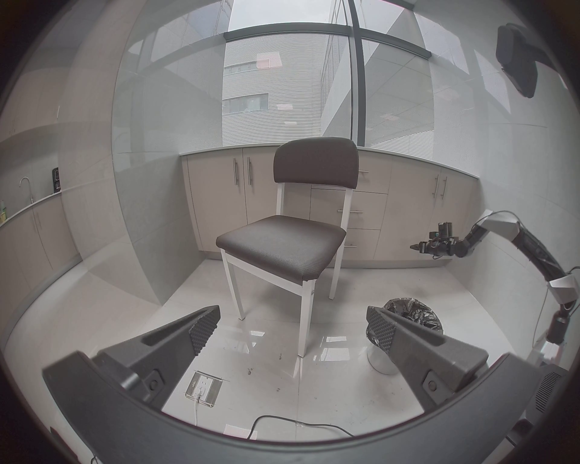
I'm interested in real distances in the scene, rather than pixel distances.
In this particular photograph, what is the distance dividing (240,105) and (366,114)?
3.457 feet

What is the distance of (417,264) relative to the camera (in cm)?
102.5

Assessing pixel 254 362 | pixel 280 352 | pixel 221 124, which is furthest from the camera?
pixel 221 124

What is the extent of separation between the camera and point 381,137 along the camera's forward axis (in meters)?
1.042

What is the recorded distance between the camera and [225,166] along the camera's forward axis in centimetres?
80.4

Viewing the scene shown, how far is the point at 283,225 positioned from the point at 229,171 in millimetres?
484

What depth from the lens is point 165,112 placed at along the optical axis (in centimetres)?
56.7

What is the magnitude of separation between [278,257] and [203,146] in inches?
43.62

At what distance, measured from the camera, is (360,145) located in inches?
42.06

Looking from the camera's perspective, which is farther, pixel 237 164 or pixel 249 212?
pixel 249 212

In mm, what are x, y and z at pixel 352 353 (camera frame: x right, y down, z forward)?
(262, 507, 523)

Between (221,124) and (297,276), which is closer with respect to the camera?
(297,276)

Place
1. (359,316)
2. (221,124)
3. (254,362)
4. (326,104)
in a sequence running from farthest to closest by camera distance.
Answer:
1. (221,124)
2. (326,104)
3. (359,316)
4. (254,362)

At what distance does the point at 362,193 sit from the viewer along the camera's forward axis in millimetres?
808

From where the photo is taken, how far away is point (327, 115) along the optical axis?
42.68 inches

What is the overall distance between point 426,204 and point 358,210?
47.4 centimetres

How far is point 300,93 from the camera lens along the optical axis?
1020 mm

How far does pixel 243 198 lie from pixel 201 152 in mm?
378

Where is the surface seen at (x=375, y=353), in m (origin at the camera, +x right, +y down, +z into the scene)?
(0.363, 0.514, 0.503)

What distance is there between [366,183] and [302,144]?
416 mm

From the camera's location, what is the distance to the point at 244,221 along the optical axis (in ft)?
3.091

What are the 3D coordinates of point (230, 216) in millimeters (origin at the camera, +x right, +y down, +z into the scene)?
(-371, -94, 931)

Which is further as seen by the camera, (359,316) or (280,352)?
(359,316)
